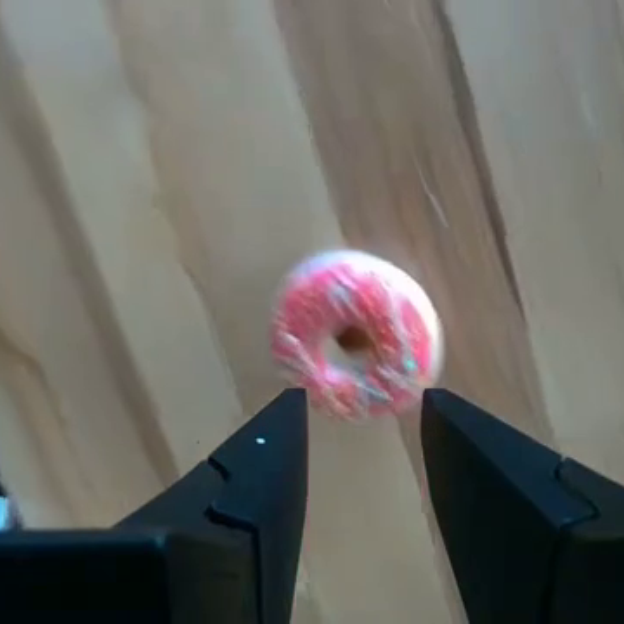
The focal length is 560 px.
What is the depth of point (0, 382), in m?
0.239
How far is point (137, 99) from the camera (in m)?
0.182
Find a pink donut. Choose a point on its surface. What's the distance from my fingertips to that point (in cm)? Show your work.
Where the fingertips would meet: pixel (375, 408), depth ≈ 10.9 cm
Pink donut: pixel (354, 323), depth ≈ 15.6 cm
Ahead = object depth − fingertip depth = 15.6 − 10.9 = 4.7 cm
Right of the fingertips ≈ -0.1 cm
Down from the fingertips ≈ -1.6 cm
Total distance = √(ahead² + right² + down²) = √(4.7² + (-0.1)² + (-1.6)²) = 5.0 cm
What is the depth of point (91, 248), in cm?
20.4
